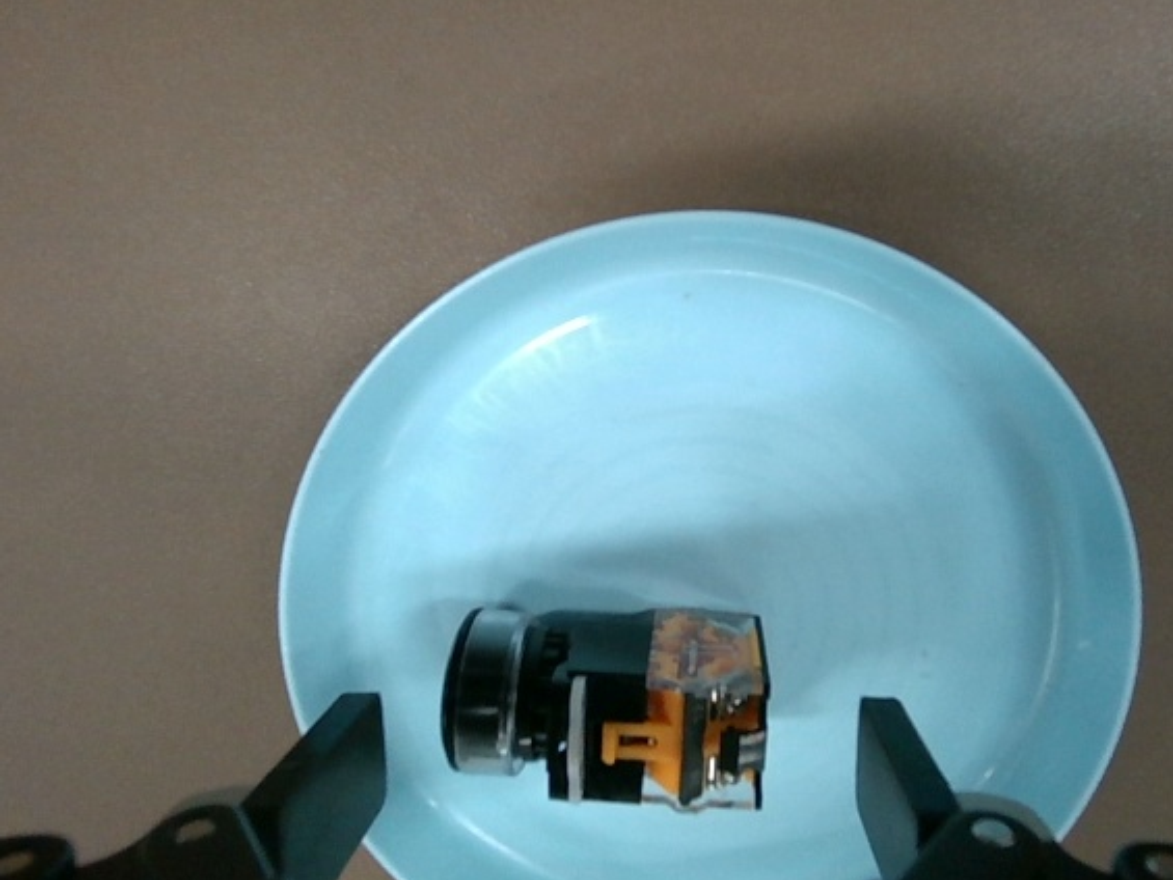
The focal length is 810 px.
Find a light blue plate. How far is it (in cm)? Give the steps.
Position in the image: (744, 411)
Edge pixels: (283, 569), (1136, 569)
Apparent size = 1136 − 283 = 853 px
Actual size ≈ 18.0 cm
Distance from the camera = focal length × actual size / apparent size = 810 × 18.0 / 853 = 17.1 cm
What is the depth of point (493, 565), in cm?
18.7
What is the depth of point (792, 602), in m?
0.19
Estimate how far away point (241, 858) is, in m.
0.10
